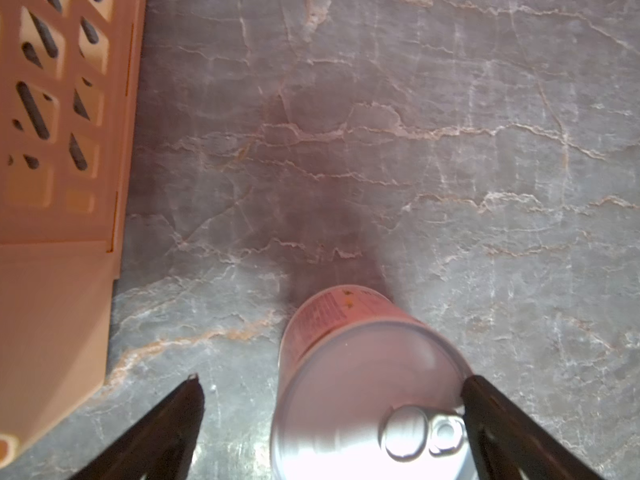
Counting only the direction the gripper points, the tan slotted file organizer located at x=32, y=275 is ahead of the jaw tips by 0.011 meters.
The distance separating the chicken noodle can from the fingertips is 0.016 meters.
Pointing the fingers straight at the tan slotted file organizer calls for a shift of 0.098 meters left and 0.038 meters up.
